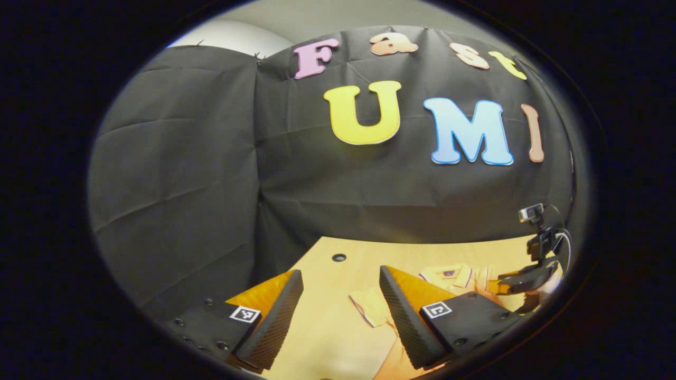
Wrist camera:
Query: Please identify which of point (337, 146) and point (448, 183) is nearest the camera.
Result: point (448, 183)
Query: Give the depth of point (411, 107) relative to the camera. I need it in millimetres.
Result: 645
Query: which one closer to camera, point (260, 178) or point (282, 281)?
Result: point (282, 281)
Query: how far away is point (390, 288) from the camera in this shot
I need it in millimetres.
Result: 108
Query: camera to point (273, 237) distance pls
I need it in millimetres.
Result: 1042
